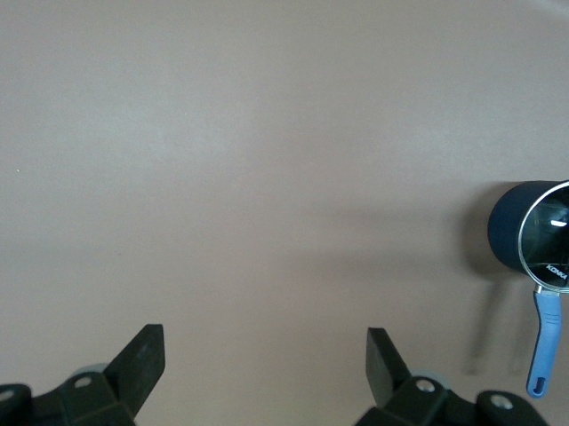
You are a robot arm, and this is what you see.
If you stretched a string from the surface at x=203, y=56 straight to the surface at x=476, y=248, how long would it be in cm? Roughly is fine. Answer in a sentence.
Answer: The distance is about 56 centimetres.
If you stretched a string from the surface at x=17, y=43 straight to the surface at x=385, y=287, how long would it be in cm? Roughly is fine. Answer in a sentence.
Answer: The distance is about 71 centimetres.
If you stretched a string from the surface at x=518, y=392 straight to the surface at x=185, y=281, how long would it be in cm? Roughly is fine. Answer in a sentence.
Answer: The distance is about 65 centimetres.
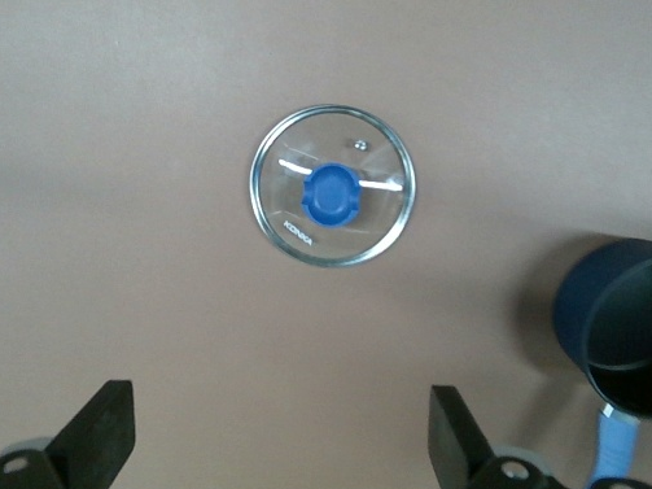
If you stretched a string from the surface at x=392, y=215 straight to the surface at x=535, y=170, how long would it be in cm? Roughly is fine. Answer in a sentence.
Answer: The distance is about 16 centimetres.
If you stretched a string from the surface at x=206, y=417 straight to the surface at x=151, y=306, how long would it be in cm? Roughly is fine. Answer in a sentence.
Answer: The distance is about 15 centimetres.
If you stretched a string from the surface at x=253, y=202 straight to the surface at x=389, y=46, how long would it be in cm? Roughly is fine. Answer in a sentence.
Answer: The distance is about 21 centimetres.
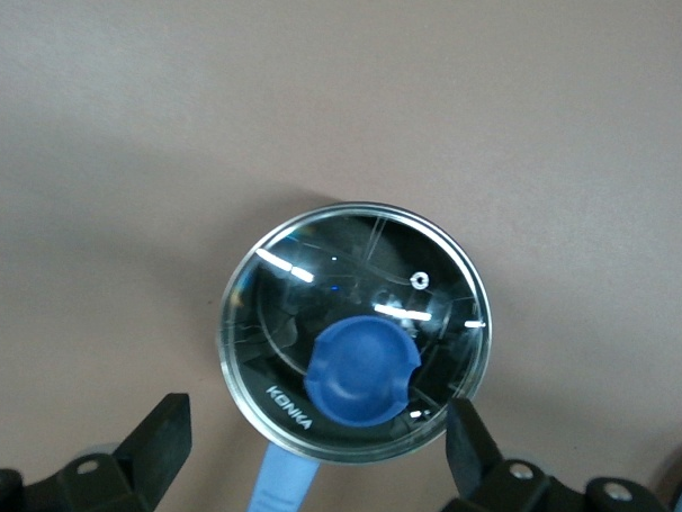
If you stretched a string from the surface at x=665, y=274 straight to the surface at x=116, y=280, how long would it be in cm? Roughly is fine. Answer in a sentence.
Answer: The distance is about 46 centimetres.
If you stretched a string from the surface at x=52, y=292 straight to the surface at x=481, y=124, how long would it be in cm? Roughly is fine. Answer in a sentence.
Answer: The distance is about 37 centimetres.
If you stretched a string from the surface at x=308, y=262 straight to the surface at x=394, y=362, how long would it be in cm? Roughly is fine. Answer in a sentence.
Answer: The distance is about 11 centimetres.
